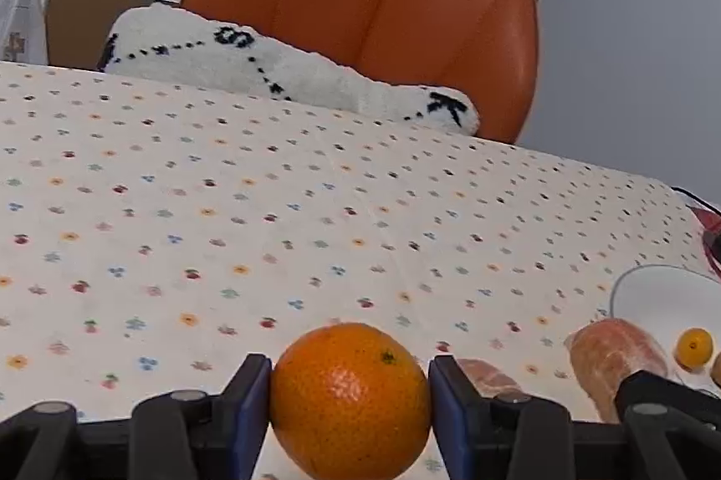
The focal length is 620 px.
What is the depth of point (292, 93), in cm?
73.3
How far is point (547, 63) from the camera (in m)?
1.681
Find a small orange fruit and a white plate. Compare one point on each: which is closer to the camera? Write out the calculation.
Small orange fruit: pixel (348, 389), depth: about 13.1 cm
White plate: pixel (663, 298), depth: about 36.4 cm
Depths: 13.1 < 36.4
Answer: small orange fruit
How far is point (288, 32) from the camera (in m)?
0.818
